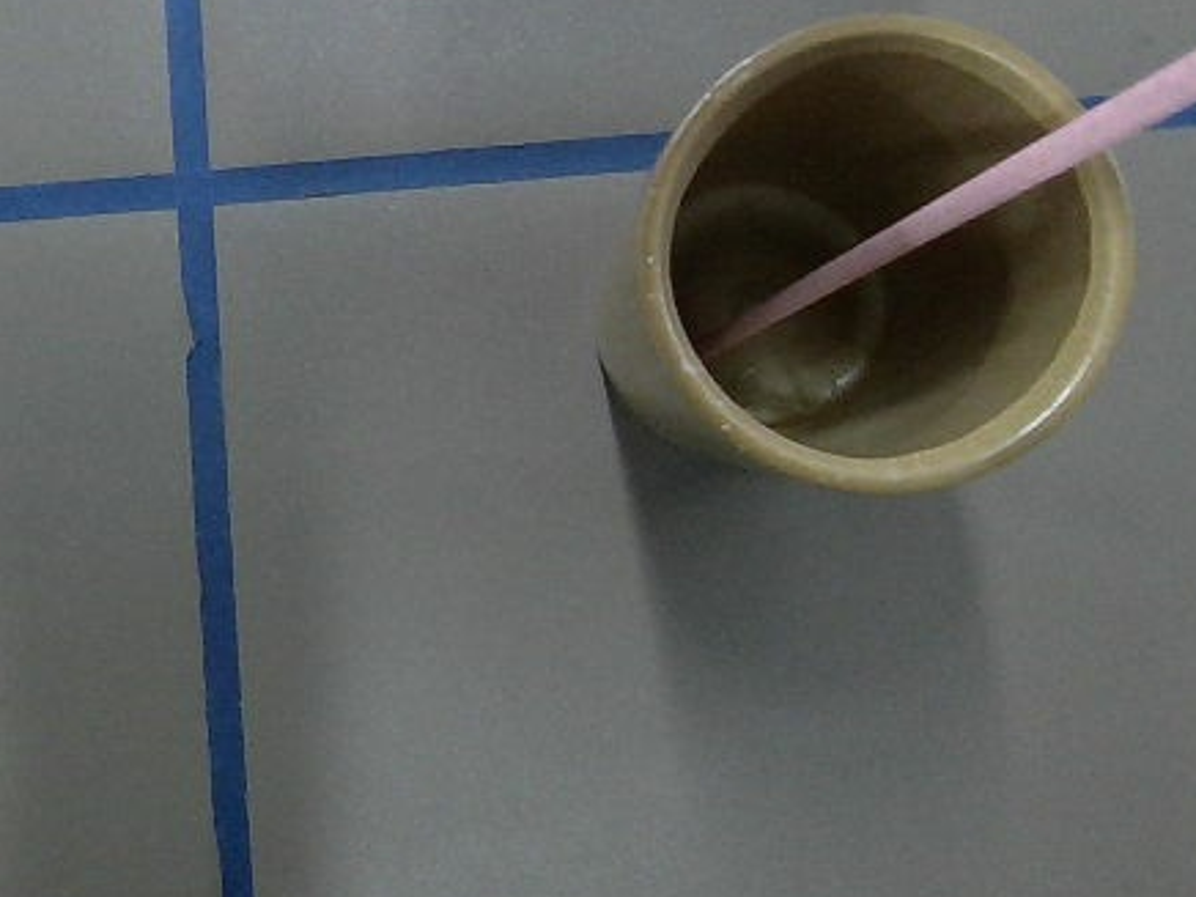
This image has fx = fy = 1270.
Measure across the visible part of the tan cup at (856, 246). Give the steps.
Real size ≈ 8.2 cm
Opposite edges: (652, 178), (1118, 334)
Size in pixels = √((1118 − 652)² + (334 − 178)²) = 491 px
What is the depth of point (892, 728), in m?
0.339
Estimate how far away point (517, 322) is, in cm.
34.9
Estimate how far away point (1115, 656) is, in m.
0.336
